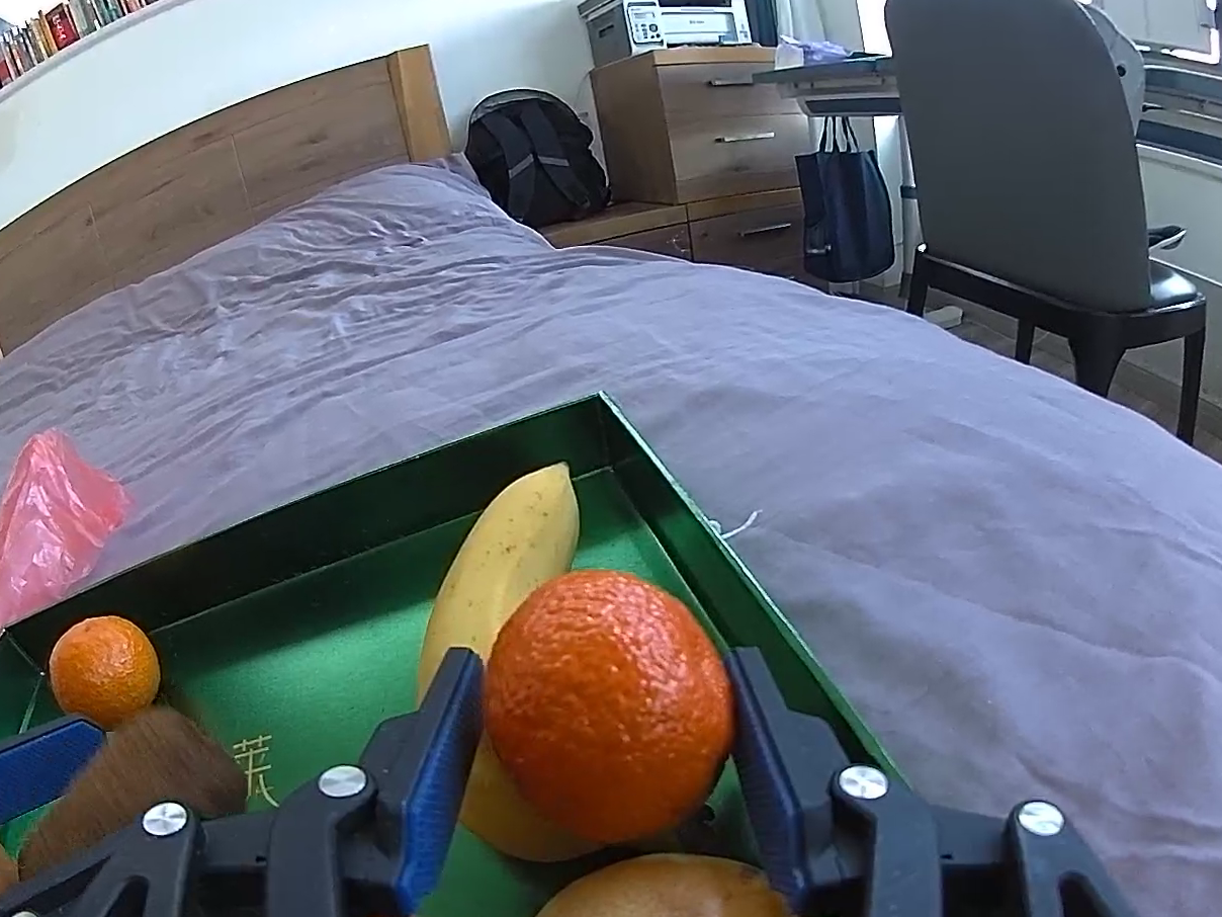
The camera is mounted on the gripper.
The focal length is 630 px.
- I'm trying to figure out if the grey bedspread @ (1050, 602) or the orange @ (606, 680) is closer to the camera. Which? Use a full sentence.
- Of the grey bedspread @ (1050, 602) and the orange @ (606, 680), nearest the camera position is the orange.
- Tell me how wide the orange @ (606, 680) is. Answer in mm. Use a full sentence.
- A grasp on the orange @ (606, 680) requires a jaw opening of about 40 millimetres.
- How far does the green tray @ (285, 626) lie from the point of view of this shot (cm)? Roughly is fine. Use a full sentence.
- From the lens, the green tray @ (285, 626) is about 20 centimetres away.
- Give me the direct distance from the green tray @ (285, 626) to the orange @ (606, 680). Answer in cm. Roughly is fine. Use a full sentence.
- The real-world distance between the green tray @ (285, 626) and the orange @ (606, 680) is approximately 15 centimetres.
